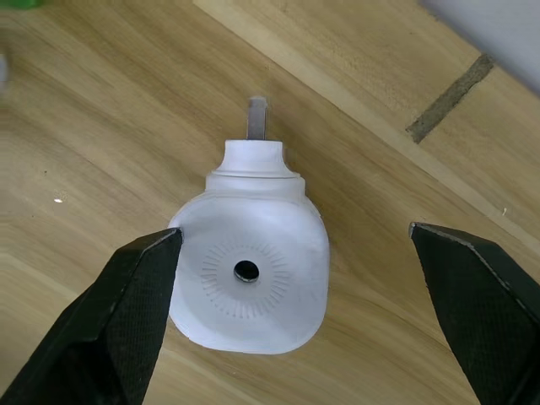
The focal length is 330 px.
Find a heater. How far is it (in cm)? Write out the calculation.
Pixel: (251, 274)
Endpoints: (170, 225), (323, 225)
Size in the image = 323 − 170 = 153 px
True size ≈ 4.7 cm
Depth = focal length × true size ÷ size in the image = 330 × 4.7 ÷ 153 = 10.1 cm
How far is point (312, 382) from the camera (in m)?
0.163
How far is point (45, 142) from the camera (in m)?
0.136
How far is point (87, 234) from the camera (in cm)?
14.4
